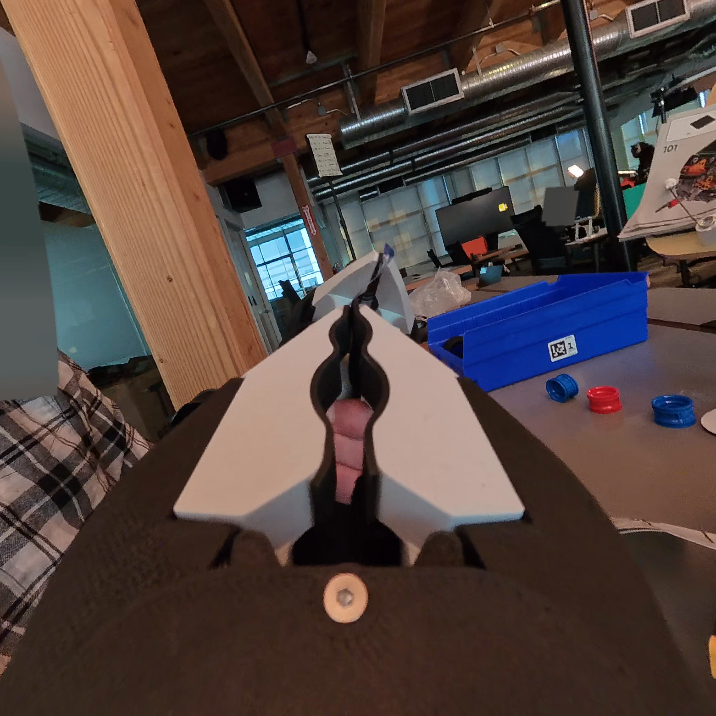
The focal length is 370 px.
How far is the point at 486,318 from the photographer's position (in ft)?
2.42

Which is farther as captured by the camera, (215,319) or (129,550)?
(215,319)

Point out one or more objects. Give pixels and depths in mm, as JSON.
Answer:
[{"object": "thin dark strip", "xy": [381, 257], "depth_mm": 161}, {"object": "blue plastic bin", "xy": [539, 331], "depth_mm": 540}, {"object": "grey table", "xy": [624, 450], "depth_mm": 347}]

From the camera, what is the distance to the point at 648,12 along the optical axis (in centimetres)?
413.2

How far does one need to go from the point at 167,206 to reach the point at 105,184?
0.397 feet

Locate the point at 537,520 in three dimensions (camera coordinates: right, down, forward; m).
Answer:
(0.031, 0.027, 0.065)

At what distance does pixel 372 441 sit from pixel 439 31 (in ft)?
19.57

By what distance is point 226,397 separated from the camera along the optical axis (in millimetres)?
87

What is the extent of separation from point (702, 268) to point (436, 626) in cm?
360.4

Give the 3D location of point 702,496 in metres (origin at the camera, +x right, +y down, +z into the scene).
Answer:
(0.246, 0.098, 0.274)

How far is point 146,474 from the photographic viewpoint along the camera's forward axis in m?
0.07

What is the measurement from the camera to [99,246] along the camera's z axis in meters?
3.00

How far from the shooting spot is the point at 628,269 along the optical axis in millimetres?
1051

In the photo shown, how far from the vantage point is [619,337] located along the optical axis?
0.55 m

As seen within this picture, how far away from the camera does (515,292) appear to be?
736 mm

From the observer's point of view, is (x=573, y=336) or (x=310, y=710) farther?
(x=573, y=336)

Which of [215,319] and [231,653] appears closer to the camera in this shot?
[231,653]

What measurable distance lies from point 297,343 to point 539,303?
2.451 ft
